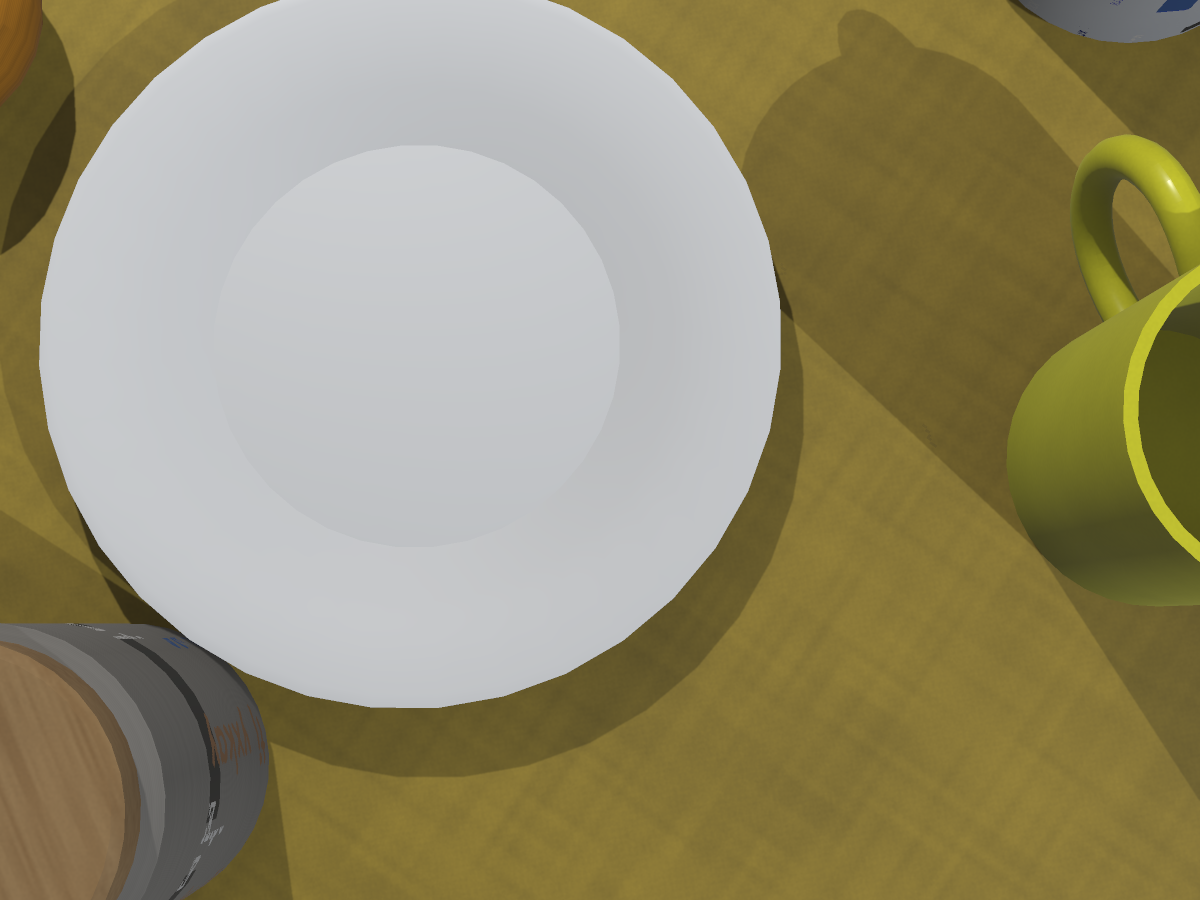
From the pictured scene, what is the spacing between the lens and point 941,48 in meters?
0.466

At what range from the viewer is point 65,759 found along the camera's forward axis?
0.316m

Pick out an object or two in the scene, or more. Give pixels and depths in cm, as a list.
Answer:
- mug (1094, 402): 37.6 cm

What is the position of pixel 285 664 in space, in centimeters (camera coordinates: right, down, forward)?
(-7.7, 5.3, 43.1)

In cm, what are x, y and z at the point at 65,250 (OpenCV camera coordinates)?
(-13.4, -5.0, 44.0)

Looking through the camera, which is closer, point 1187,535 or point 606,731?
point 1187,535

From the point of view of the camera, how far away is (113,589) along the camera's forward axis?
1.481ft

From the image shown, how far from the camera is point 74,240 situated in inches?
17.37

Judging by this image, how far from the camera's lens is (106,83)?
0.465 m

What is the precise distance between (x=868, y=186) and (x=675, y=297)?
6.1cm

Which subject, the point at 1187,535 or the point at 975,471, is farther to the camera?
the point at 975,471

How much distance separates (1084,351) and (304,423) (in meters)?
0.194

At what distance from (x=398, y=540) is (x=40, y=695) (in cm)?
14.2

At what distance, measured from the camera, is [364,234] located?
1.498ft

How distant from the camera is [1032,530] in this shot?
0.447 metres

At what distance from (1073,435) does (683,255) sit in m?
0.111

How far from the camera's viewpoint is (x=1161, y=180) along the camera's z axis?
1.227 ft
